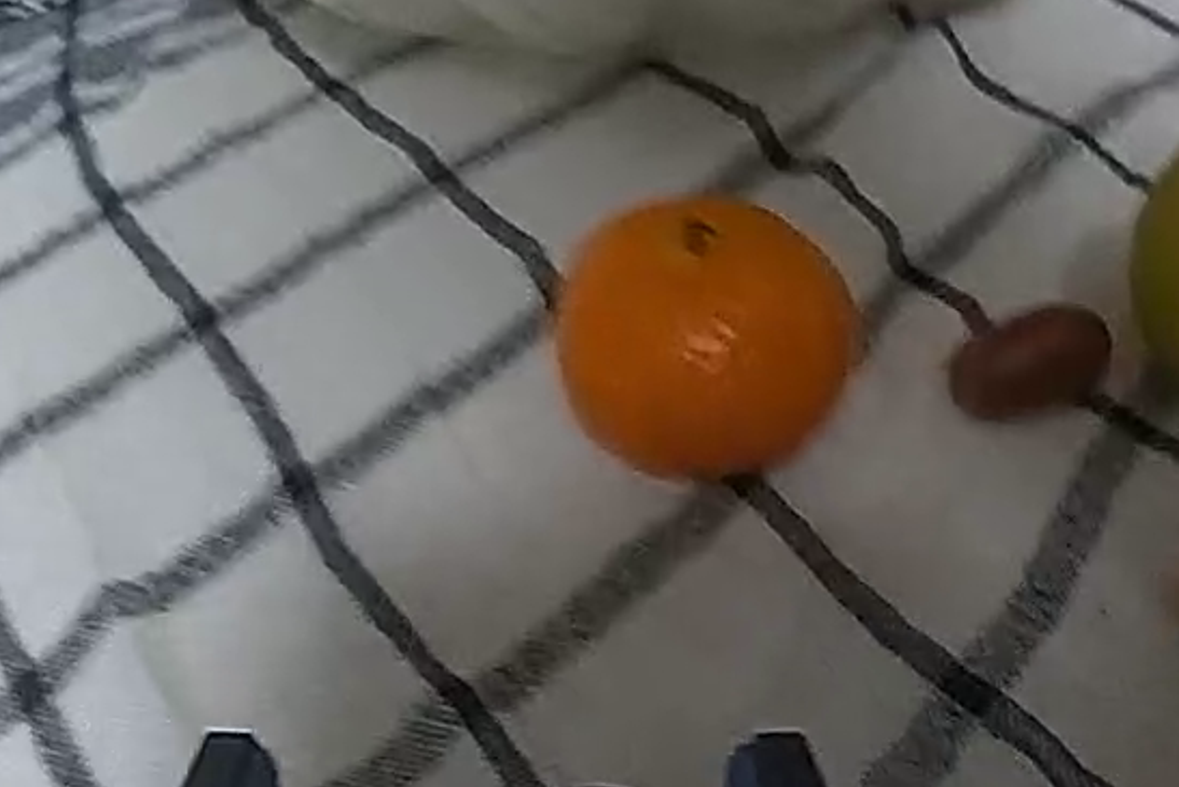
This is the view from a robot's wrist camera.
(1) Moving from the orange fruit at 701,330 to the small brown oblong fruit at 1048,359, does the horizontal pixel coordinate increase?
Solution: yes
(2) Suppose someone at the camera is told the small brown oblong fruit at 1048,359 is leftward of the orange fruit at 701,330. Were they told the truth?
Solution: no
